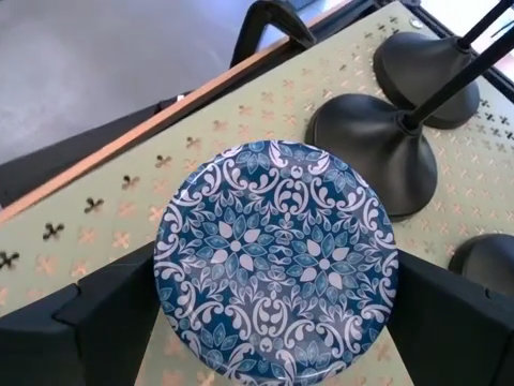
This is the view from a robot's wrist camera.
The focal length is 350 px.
Check the distance from my fingertips to the blue patterned tin @ (276, 261). Report lengths in millimetres. A rough figure will do.
24 millimeters
